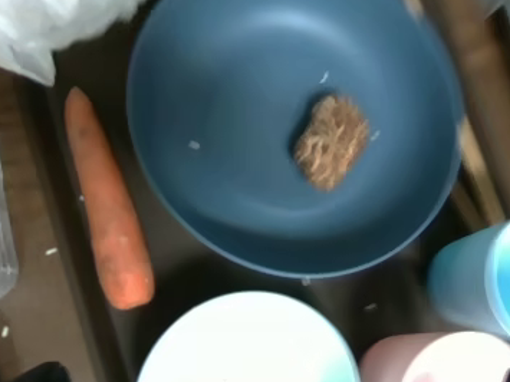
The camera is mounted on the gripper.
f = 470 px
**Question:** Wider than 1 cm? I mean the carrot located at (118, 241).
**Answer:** Yes.

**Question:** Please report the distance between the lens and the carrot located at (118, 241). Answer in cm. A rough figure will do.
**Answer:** Approximately 26 cm.

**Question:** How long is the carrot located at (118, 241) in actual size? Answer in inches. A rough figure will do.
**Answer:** Approximately 5 in.

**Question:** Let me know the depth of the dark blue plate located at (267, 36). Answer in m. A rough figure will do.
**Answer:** Approximately 0.32 m.

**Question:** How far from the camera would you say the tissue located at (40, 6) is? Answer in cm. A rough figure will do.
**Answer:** Approximately 27 cm.

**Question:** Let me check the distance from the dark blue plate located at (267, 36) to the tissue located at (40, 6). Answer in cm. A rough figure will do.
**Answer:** Approximately 14 cm.

